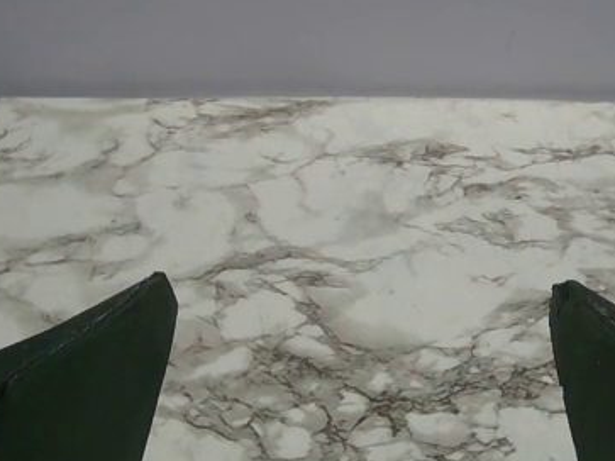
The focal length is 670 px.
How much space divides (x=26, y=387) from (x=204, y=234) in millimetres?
440

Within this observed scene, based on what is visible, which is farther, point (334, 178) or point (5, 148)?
point (5, 148)

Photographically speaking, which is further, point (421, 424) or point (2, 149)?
point (2, 149)

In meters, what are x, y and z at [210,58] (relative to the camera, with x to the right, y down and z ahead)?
(-0.088, -0.160, 0.628)

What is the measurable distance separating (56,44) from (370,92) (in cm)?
29.1

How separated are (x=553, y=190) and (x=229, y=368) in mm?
305

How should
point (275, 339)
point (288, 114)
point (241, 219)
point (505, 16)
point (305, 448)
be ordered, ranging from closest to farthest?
point (305, 448)
point (275, 339)
point (241, 219)
point (505, 16)
point (288, 114)

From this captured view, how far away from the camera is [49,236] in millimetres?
538

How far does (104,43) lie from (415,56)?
0.29m

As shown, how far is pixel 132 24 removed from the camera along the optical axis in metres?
0.61

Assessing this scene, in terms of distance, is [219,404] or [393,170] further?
[393,170]

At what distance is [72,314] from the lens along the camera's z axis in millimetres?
488

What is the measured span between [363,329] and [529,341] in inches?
4.58

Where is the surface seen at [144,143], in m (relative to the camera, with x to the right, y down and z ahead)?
(-0.143, -0.078, 0.609)

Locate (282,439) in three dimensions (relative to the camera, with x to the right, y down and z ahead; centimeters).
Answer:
(-1.5, 12.8, 41.5)

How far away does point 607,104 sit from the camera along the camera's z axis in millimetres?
625

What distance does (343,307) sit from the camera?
479mm

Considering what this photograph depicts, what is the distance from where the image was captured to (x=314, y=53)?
61.8cm

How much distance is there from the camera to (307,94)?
64.9 centimetres

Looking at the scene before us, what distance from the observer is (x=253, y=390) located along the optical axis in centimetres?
43.9

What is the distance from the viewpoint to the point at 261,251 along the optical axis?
0.52 m

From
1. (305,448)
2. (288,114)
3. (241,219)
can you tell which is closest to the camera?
(305,448)

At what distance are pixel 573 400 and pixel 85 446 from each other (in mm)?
89
